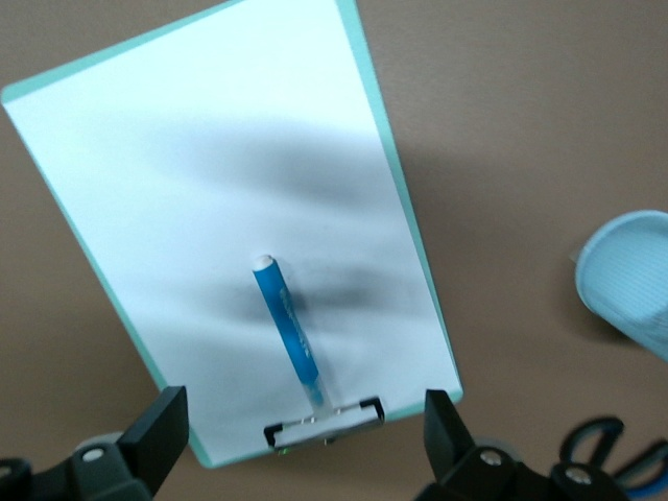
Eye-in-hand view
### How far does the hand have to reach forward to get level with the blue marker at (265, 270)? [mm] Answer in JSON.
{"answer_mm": 109}

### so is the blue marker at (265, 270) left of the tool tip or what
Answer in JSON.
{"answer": true}

